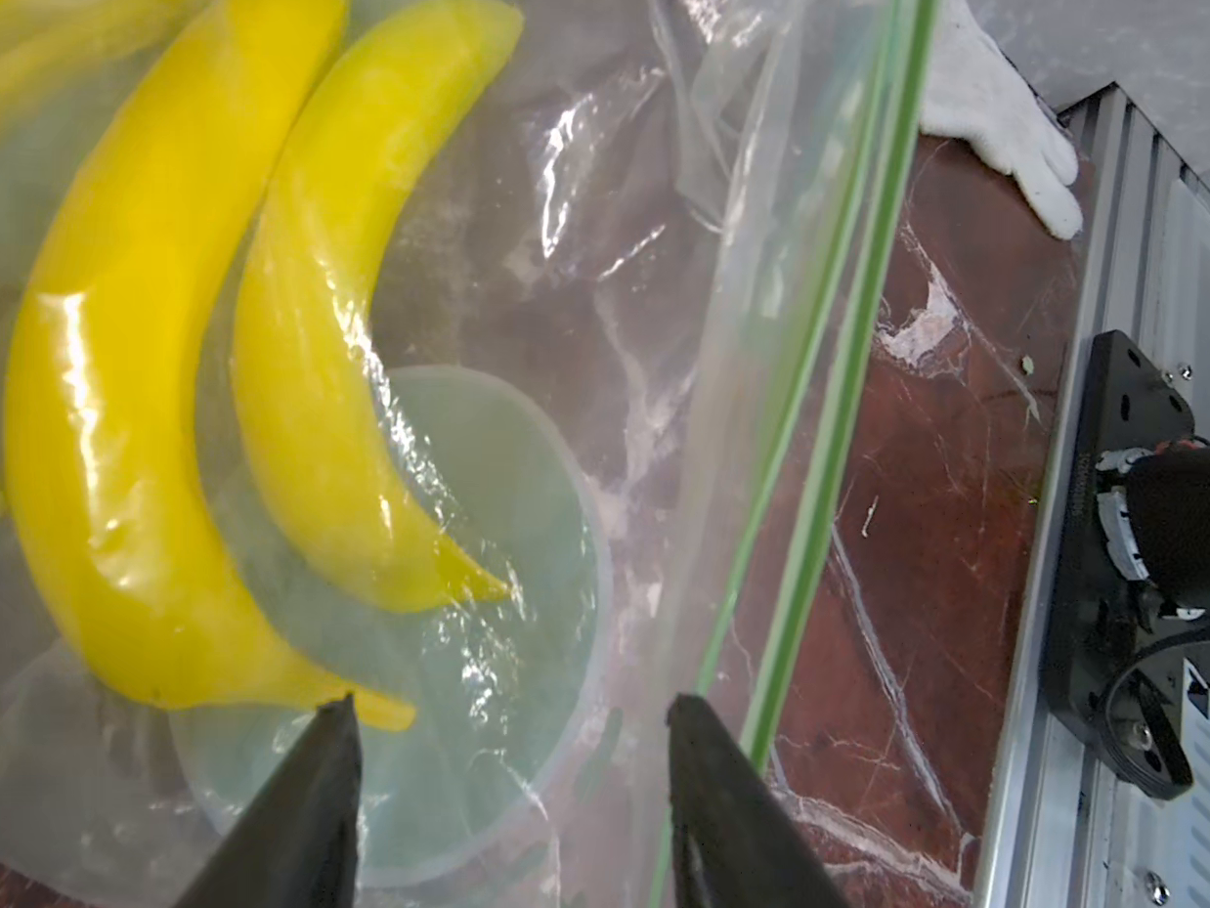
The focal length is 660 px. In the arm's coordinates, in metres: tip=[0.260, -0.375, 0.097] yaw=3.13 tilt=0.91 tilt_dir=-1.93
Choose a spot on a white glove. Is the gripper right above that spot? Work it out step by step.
White glove: pixel (1004, 121)
Where the gripper would land: (388, 687)
Error right in the image ≈ 0.313 m
Error up in the image ≈ 0.251 m
Image right, in the arm's axes = (cos(yaw), sin(yaw)) = (cos(3.13), sin(3.13)) = (-1.000, 0.012)
Image up, in the arm's axes = (-sin(yaw), cos(yaw)) = (-0.012, -1.000)
Move = error right × image right + error up × image up = 0.313 × (-1.000, 0.012) + 0.251 × (-0.012, -1.000) = (-0.316, -0.247) m
Goal = tip + move = (0.260, -0.375) + (-0.316, -0.247) = (-0.056, -0.622) m
Distance to move = √((-0.316)² + (-0.247)²) = 0.401 m
Lined up (within 0.02 m)? 0.401 ≥ 0.02, so no
